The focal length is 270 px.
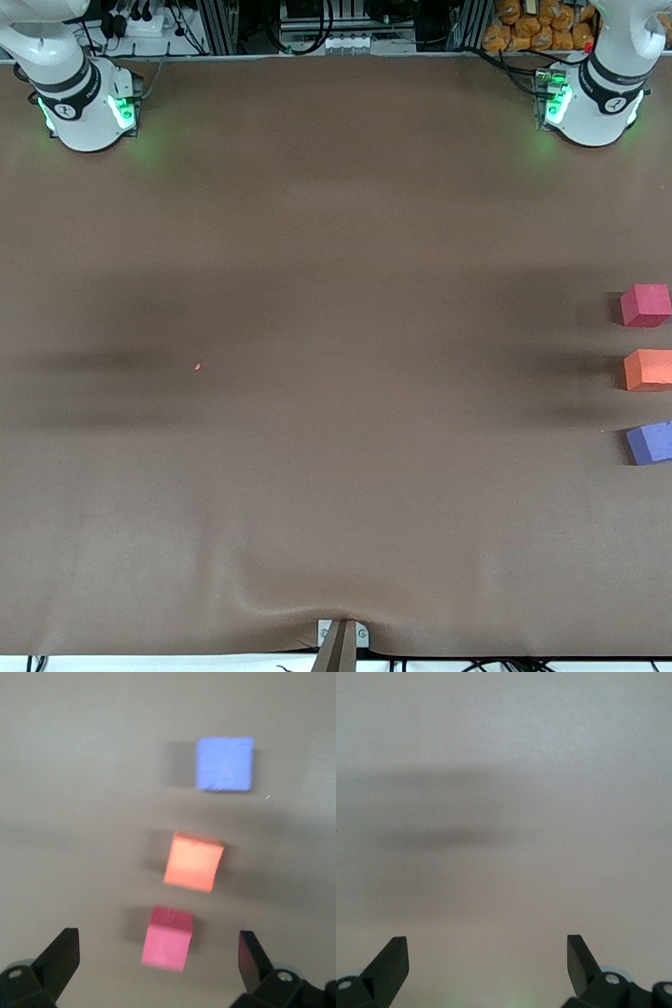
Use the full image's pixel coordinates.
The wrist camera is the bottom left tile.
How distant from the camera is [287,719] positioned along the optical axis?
353mm

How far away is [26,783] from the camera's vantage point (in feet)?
1.302

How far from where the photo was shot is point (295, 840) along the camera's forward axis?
0.385 m

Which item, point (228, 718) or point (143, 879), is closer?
point (228, 718)

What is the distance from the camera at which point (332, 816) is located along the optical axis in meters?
0.375

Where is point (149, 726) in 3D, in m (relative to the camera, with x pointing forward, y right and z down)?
(0.368, -0.025, -0.154)

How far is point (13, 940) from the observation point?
1.491 feet

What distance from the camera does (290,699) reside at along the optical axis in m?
0.348

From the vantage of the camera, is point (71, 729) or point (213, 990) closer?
point (71, 729)

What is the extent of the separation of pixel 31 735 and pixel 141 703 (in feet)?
0.527

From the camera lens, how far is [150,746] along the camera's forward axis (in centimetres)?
37.3

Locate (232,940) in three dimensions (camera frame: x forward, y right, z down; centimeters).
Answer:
(42.6, 10.2, 16.1)

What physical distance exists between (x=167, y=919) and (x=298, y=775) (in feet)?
0.898

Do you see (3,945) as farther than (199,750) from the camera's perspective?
Yes

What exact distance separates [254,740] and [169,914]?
0.276m

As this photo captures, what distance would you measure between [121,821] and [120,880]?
0.298 ft

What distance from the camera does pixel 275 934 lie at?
1.372ft
